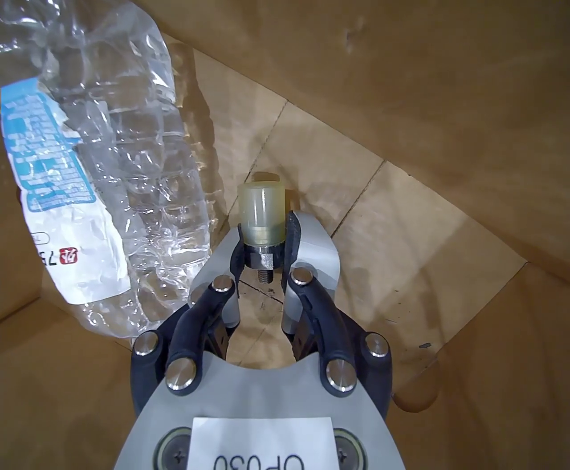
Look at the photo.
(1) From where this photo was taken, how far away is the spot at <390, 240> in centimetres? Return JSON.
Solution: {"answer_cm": 48.8}
